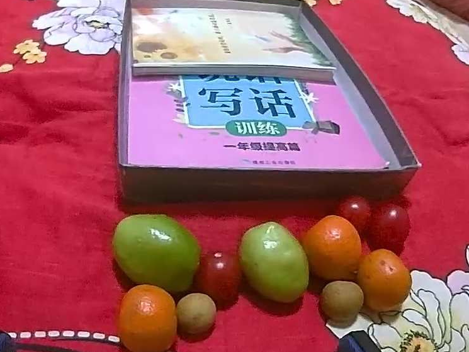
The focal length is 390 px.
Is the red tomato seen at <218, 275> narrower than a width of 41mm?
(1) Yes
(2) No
(1)
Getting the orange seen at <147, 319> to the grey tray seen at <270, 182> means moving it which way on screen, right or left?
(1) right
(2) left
(1)
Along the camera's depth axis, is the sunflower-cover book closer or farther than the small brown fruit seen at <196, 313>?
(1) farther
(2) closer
(1)
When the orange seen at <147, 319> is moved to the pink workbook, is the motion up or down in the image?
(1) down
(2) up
(2)
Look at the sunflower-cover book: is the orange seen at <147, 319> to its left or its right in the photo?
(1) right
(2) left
(2)
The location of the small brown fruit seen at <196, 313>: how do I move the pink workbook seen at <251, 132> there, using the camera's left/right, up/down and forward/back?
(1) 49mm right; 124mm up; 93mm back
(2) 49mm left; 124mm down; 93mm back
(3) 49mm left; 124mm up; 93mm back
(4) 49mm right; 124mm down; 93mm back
(2)
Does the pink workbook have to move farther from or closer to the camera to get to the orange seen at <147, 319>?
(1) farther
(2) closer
(2)
